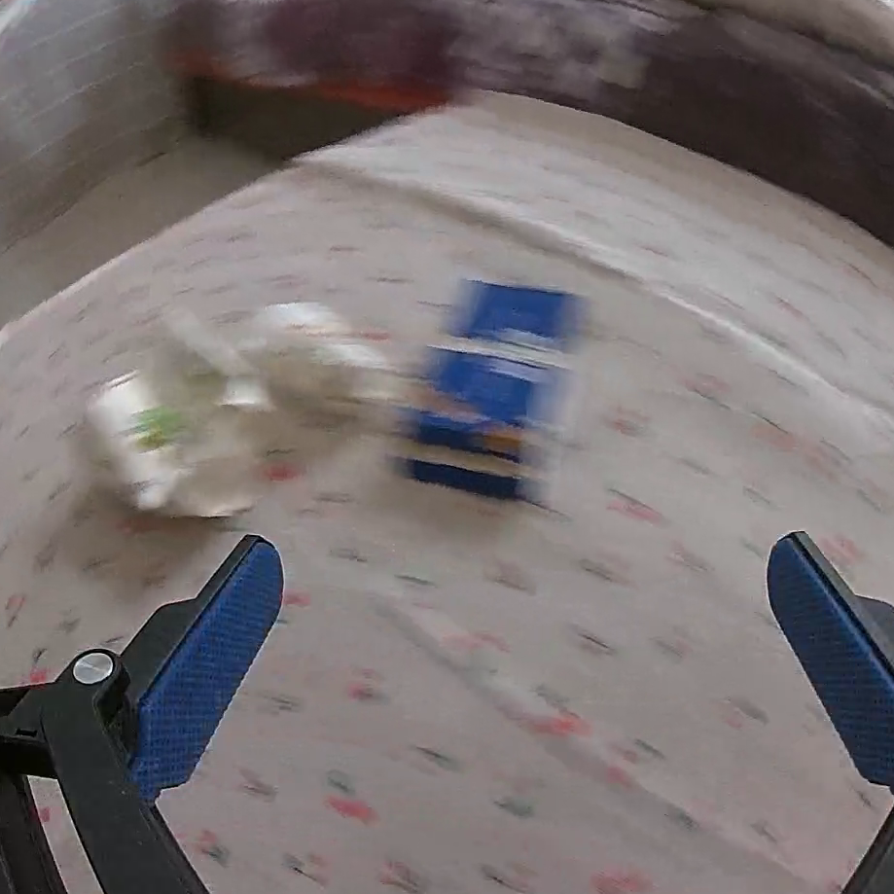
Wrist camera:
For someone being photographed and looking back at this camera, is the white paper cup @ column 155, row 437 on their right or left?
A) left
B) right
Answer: B
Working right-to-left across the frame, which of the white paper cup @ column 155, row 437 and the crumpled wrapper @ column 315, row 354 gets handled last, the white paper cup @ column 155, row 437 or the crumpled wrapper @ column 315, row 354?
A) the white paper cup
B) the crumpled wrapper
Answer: A
